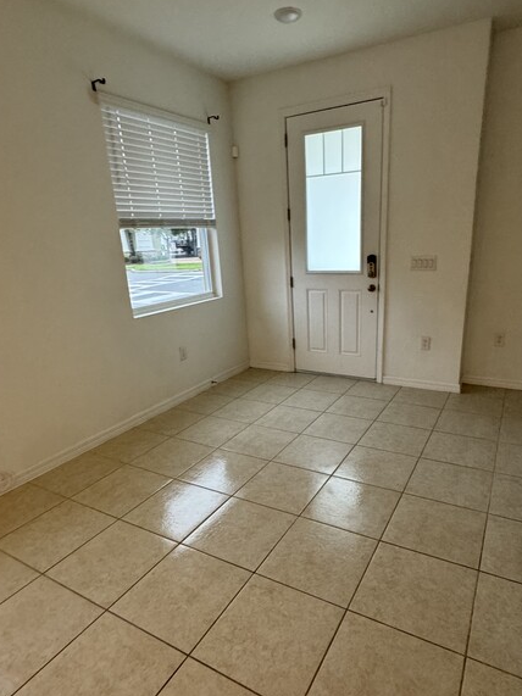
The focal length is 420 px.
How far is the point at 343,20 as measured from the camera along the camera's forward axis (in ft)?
9.33

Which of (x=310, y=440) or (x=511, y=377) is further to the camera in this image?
(x=511, y=377)

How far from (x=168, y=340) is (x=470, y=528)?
99.3 inches

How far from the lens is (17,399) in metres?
2.49

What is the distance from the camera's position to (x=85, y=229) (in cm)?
280

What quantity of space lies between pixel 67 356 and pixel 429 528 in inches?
91.3

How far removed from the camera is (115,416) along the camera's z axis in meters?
3.08

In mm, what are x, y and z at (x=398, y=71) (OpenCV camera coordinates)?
(1013, -1999, 3187)

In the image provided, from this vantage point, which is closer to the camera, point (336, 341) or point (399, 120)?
point (399, 120)

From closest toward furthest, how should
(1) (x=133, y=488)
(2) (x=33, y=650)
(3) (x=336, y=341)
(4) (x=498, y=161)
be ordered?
(2) (x=33, y=650), (1) (x=133, y=488), (4) (x=498, y=161), (3) (x=336, y=341)

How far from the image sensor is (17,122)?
2.43 metres

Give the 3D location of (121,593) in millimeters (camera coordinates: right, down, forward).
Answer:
(-552, 983, 1641)

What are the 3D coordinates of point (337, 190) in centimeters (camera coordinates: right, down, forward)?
(65, -129, 360)

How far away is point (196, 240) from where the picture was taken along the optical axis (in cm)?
381

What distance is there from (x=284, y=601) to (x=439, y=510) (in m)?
0.92

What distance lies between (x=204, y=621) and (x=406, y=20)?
3.60 m

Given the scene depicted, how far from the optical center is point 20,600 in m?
1.65

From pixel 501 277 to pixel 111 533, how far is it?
10.8ft

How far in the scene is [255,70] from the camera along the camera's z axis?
143 inches

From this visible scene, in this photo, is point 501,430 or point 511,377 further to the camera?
point 511,377

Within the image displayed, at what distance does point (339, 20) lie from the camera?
112 inches

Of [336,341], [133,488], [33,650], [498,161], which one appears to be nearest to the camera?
[33,650]

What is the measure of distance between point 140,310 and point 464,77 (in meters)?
2.80
